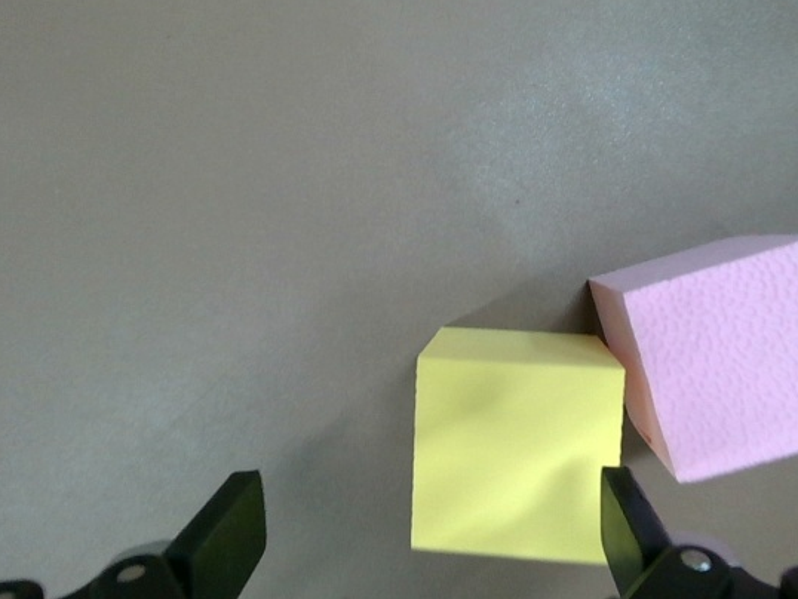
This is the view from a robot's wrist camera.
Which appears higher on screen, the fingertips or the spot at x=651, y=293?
The spot at x=651, y=293
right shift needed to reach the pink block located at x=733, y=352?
Yes
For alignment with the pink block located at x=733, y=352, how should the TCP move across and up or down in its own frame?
0.087 m right; 0.035 m up
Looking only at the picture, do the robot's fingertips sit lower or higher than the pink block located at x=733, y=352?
Lower
